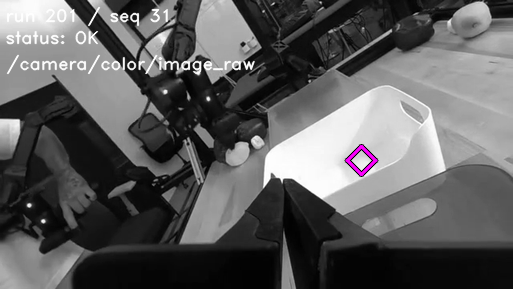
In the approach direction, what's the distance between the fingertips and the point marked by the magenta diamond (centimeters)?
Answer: 25.8cm.
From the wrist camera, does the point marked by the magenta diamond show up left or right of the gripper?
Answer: Right.
